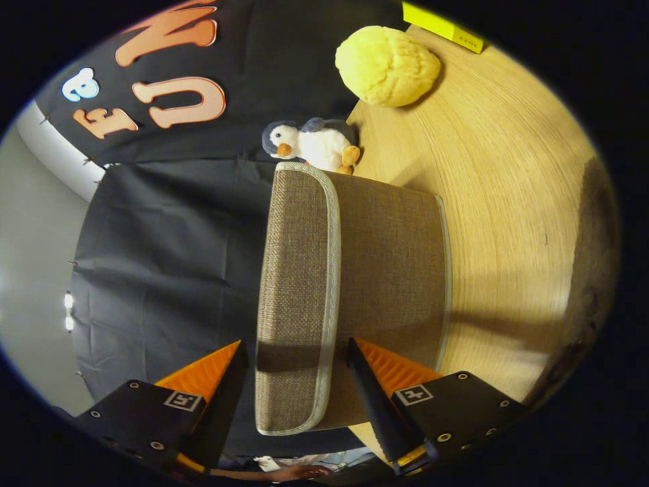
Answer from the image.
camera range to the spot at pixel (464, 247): 0.186 m
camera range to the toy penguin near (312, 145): 0.421 m
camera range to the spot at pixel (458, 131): 0.177 m
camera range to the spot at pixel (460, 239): 0.192 m
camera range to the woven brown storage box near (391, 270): 0.170 m
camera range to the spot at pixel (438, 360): 0.167 m
